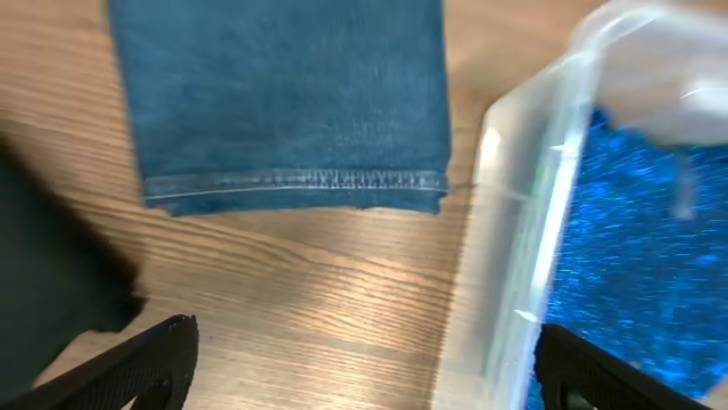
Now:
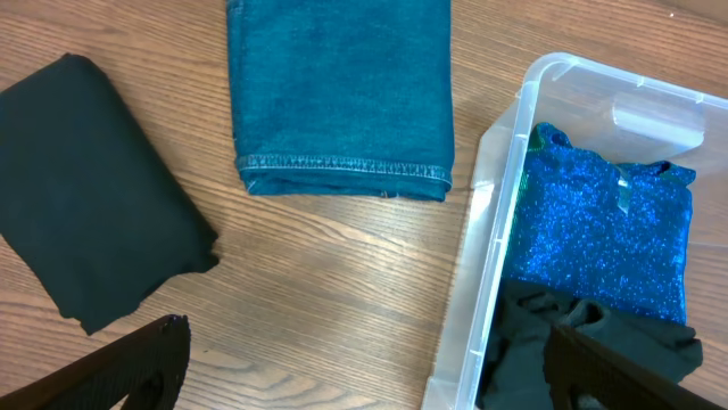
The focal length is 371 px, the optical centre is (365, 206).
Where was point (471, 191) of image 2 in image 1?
[474, 188]
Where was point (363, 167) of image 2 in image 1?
[321, 183]
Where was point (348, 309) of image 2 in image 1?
[320, 349]
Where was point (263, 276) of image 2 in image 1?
[206, 319]
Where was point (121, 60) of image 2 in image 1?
out of view
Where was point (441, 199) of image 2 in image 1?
[436, 212]
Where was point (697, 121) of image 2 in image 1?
out of view
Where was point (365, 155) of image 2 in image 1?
[324, 164]
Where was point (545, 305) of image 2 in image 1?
hidden
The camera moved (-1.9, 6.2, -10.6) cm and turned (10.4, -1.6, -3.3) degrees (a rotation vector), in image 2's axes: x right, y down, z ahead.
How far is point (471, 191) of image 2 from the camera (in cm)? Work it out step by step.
Same point in image 1: (474, 188)
Lens distortion: small
Without the rotation = (474, 188) rotated by (-10.4, 1.6, 3.3) degrees = (485, 263)
Shift in y = 263 − 191 = 72 px
Pixels from centre = 263 − 206 = 57 px
Depth = (focal length × move down − pixels from centre × move ahead) ÷ shift = (371 × 6.2 − 57 × (-10.6)) ÷ 72 = (2300.2 − (-604.2)) ÷ 72 = 2904.4 ÷ 72 = 40.3 cm
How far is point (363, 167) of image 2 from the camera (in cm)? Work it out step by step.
Same point in image 1: (321, 183)
Lens distortion: small
Without the rotation = (321, 183) rotated by (-10.4, 1.6, 3.3) degrees = (331, 248)
Shift in y = 248 − 167 = 81 px
Pixels from centre = 248 − 206 = 42 px
Depth = (focal length × move down − pixels from centre × move ahead) ÷ shift = (371 × 6.2 − 42 × (-10.6)) ÷ 81 = (2300.2 − (-445.2)) ÷ 81 = 2745.4 ÷ 81 = 33.9 cm
